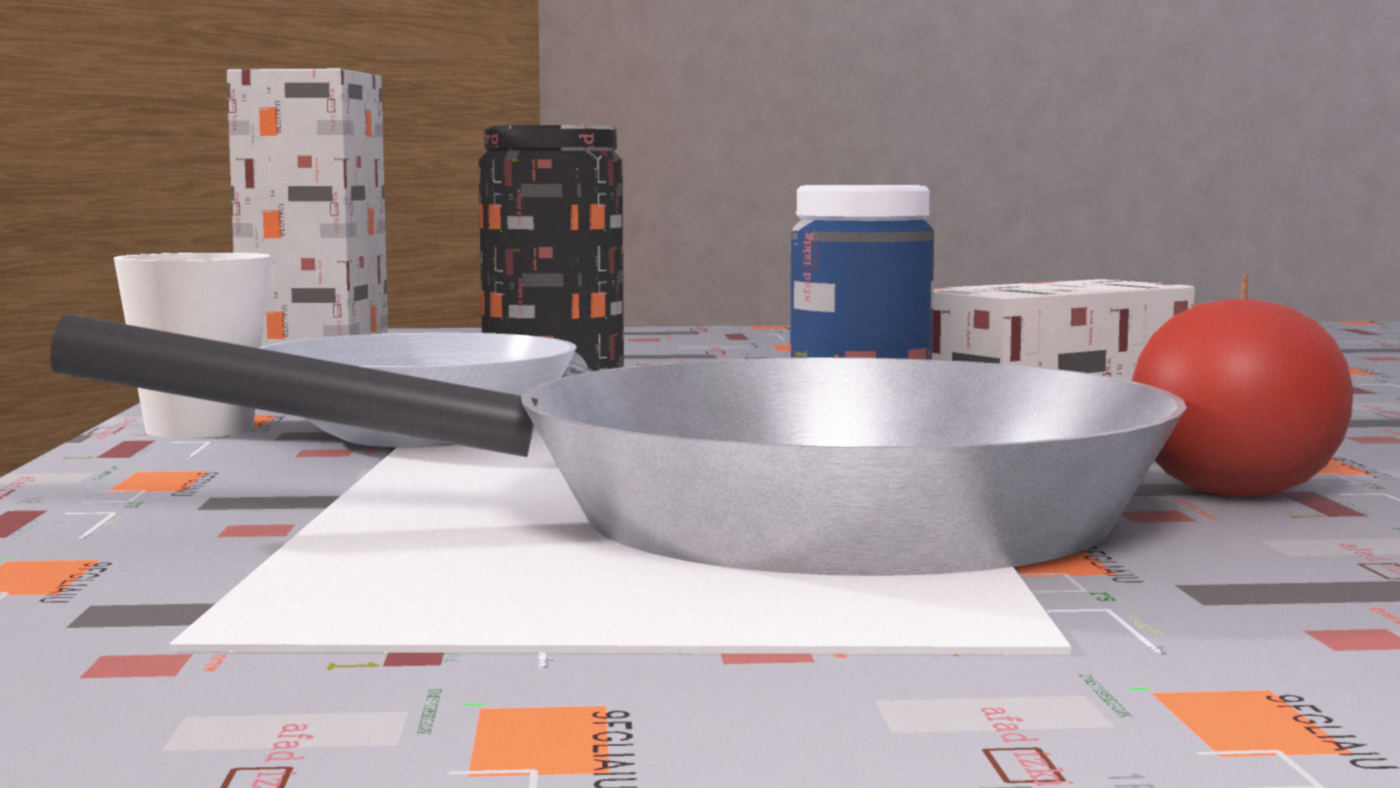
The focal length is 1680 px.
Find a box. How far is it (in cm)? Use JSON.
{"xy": [311, 197], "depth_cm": 92.3}
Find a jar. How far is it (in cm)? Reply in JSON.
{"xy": [862, 273], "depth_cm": 74.2}
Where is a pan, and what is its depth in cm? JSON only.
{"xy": [734, 481], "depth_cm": 51.7}
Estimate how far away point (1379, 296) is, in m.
3.43
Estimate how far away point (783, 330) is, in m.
1.35
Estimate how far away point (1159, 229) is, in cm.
371.6
